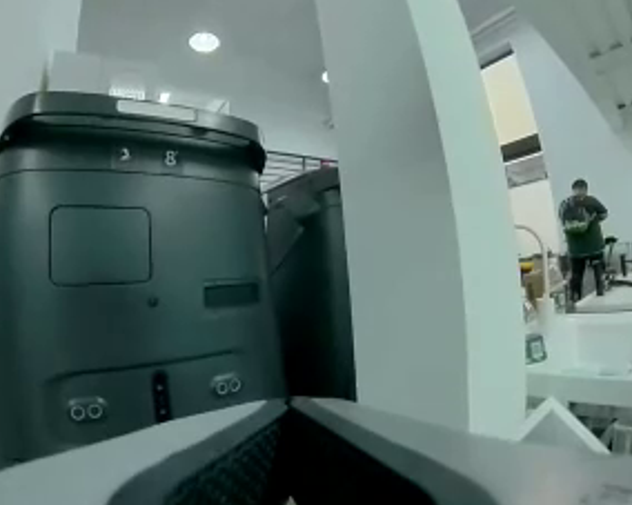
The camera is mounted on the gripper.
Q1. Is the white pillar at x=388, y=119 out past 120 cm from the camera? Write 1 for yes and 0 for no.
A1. 0

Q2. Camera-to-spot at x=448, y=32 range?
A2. approx. 54.0 cm

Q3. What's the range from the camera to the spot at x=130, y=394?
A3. approx. 43.7 cm

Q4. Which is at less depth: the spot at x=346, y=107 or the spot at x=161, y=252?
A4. the spot at x=161, y=252

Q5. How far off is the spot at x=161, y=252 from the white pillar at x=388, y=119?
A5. approx. 43.3 cm

